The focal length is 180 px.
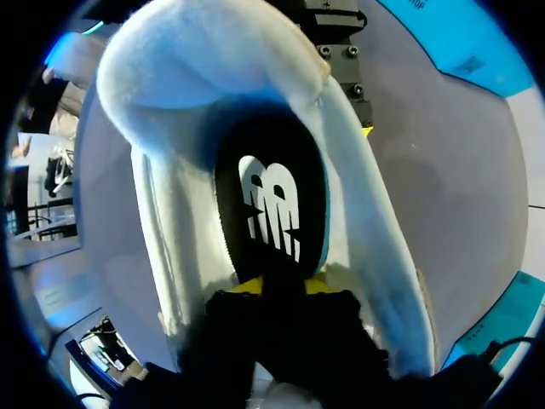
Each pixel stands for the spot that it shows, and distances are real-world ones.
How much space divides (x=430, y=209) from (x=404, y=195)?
0.110 feet

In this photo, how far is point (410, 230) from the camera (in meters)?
0.12

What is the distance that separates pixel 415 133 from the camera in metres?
0.12

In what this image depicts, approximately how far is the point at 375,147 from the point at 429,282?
0.470ft

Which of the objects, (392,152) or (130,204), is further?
(130,204)

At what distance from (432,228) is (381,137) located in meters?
0.09

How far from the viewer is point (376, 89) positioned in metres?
0.12

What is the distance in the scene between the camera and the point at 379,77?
0.11 m

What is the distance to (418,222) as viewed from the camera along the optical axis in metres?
0.12

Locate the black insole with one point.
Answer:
[272, 196]

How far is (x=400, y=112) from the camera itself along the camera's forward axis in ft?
0.38

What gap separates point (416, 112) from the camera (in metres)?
0.11

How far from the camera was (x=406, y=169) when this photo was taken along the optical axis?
120 millimetres

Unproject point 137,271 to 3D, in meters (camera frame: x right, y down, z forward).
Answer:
(-0.174, 0.073, 0.150)

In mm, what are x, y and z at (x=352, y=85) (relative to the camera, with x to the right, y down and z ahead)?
(31, -57, 64)

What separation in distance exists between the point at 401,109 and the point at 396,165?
5.5 cm

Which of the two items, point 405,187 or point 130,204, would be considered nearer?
point 405,187

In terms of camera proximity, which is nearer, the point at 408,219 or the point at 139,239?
the point at 408,219
